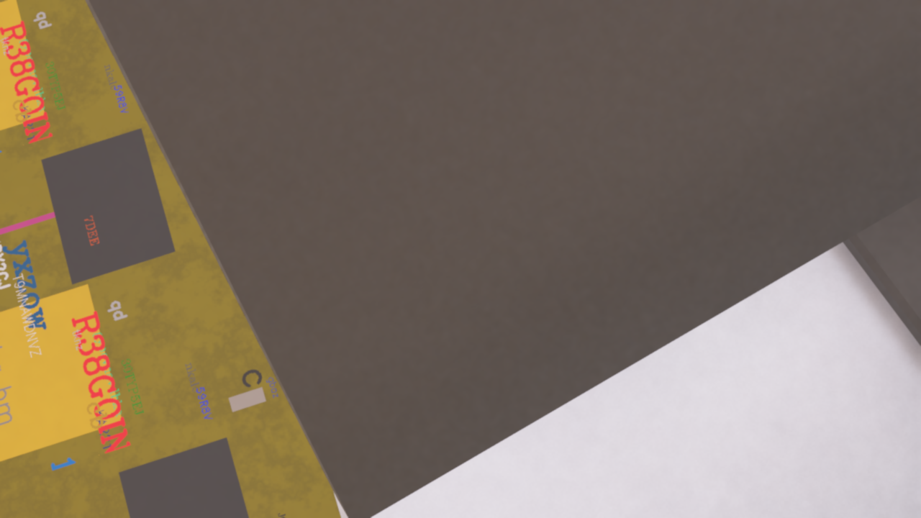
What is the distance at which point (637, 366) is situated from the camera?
54.1 cm

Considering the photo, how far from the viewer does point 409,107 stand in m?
0.281

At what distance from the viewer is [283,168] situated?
27.6cm

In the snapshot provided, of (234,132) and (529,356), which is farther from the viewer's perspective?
(529,356)

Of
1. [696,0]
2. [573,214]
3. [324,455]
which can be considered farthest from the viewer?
[324,455]

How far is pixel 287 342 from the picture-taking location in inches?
12.92

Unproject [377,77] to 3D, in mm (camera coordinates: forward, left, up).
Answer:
(268, 12, 26)

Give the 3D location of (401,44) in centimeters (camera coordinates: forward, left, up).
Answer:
(26.4, 0.8, 3.1)

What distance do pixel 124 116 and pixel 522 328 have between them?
1.015 meters

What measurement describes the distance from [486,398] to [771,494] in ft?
0.476

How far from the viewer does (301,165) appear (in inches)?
10.95

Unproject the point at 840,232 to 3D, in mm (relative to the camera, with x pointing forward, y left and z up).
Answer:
(447, -92, 6)

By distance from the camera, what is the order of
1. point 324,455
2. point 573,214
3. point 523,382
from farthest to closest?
point 523,382 → point 324,455 → point 573,214

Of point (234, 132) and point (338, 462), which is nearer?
point (234, 132)

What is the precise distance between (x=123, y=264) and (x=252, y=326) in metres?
1.009

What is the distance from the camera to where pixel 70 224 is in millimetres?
1326

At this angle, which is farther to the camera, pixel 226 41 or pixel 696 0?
pixel 696 0

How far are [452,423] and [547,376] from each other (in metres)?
0.025

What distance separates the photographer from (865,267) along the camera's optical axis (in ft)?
1.783

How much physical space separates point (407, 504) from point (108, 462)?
29.88 inches

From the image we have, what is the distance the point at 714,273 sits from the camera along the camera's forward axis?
0.421 metres

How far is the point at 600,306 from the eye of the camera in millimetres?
399

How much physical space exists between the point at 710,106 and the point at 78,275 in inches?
40.16
